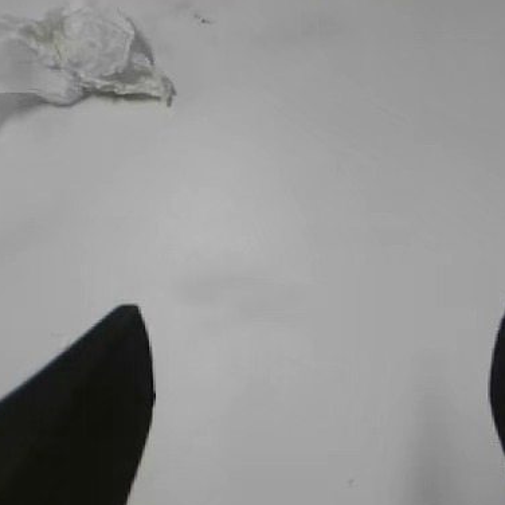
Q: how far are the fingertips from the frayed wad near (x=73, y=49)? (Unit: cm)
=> 29.7 centimeters
